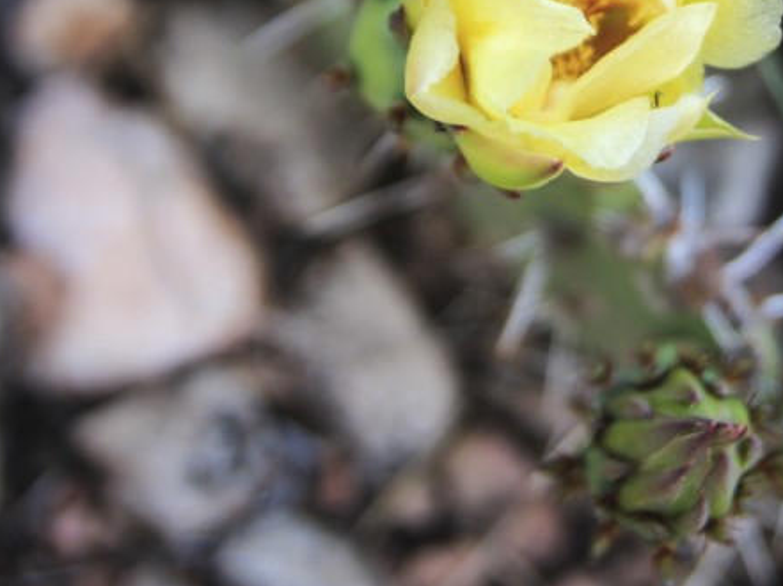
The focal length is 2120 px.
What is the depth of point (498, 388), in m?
0.375
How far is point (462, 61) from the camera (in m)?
0.259
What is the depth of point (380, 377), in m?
0.364
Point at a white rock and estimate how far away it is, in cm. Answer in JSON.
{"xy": [123, 244], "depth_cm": 36.4}
